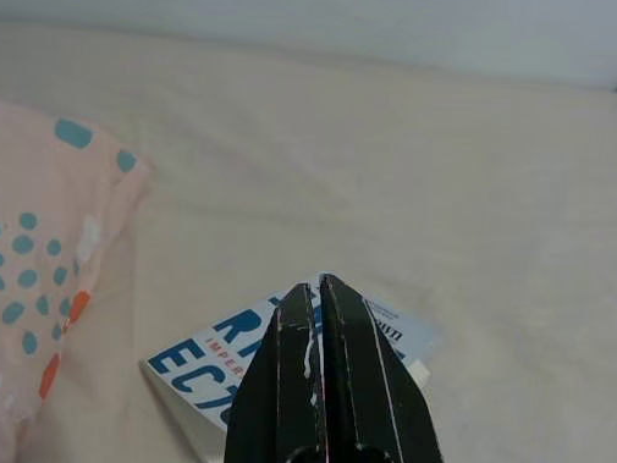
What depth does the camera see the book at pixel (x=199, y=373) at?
377 mm.
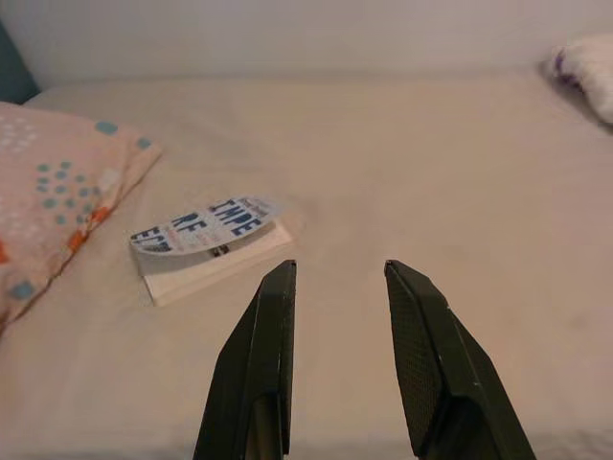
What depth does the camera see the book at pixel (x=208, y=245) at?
492 mm.
